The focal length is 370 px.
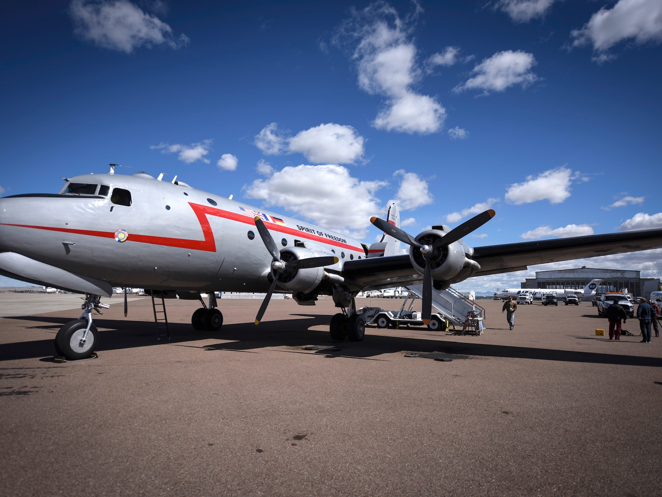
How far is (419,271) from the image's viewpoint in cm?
1029

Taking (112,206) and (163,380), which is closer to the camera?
(163,380)

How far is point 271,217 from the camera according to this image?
1321cm

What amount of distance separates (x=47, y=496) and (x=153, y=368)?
16.9ft

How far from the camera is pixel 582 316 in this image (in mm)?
29986

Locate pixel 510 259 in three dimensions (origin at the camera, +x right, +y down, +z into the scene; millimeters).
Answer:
(5199, 321, 10767)

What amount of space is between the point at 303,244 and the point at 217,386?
261 inches

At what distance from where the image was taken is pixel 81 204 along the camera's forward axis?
8.21m

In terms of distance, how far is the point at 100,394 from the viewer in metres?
5.85

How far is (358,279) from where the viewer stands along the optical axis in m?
12.6

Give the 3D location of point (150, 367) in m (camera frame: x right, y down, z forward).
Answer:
(-3.90, 2.57, 8.02)

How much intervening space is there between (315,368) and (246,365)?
5.26 ft

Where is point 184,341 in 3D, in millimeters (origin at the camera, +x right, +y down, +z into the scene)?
(-4937, 3148, 12535)

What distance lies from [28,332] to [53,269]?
28.4 ft

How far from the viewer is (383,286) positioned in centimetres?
1493

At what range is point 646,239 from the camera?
29.8 ft

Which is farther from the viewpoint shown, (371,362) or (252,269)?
(252,269)

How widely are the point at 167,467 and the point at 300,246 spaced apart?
9028 mm

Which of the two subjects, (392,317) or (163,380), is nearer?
(163,380)

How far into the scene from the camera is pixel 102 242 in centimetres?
833

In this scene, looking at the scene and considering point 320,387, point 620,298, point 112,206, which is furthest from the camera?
point 620,298

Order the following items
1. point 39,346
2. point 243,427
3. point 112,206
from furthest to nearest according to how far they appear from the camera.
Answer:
point 39,346, point 112,206, point 243,427

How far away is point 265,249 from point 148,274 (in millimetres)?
3843
